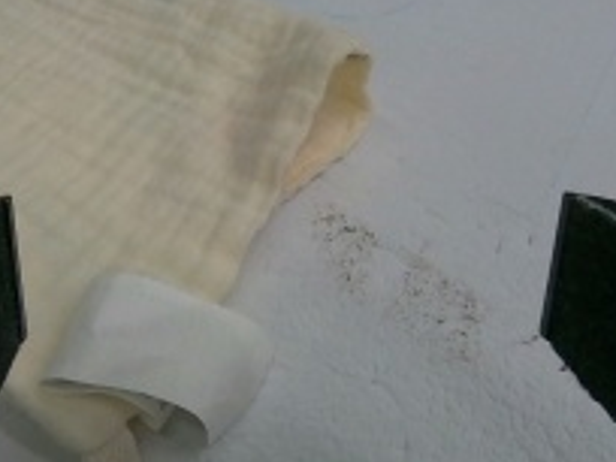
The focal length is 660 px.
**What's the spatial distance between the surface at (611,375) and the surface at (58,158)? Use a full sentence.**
The distance separating the surface at (611,375) and the surface at (58,158) is roughly 14.5cm.

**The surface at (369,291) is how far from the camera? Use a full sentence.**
The z-distance from the camera to the surface at (369,291) is 16.8cm.

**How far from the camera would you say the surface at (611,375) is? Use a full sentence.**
The surface at (611,375) sits 9.3cm from the camera.

